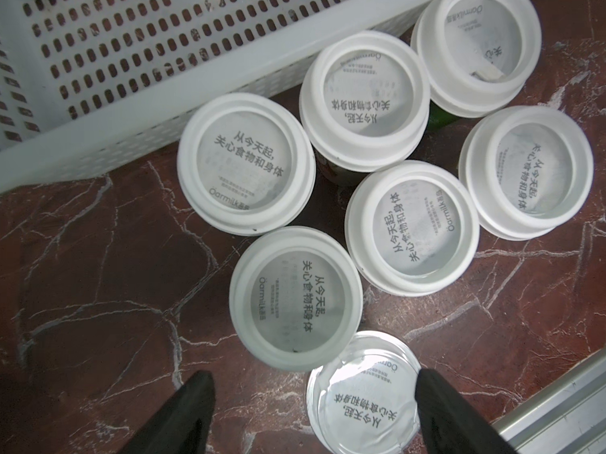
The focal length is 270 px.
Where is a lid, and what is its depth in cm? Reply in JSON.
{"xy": [294, 286], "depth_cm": 14.7}
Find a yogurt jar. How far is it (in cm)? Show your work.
Pixel: (246, 158)
Edges: (181, 186), (309, 140)
Apparent span = √((309 - 181)² + (186 - 140)²) = 136 px
Actual span ≈ 6.9 cm
Distance from the camera = focal length × actual span / apparent span = 270 × 6.9 / 136 = 13.7 cm
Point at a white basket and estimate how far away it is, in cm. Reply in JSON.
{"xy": [190, 44], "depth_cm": 20.9}
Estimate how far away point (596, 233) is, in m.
0.24
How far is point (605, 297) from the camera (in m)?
0.23
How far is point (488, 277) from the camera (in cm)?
22.7
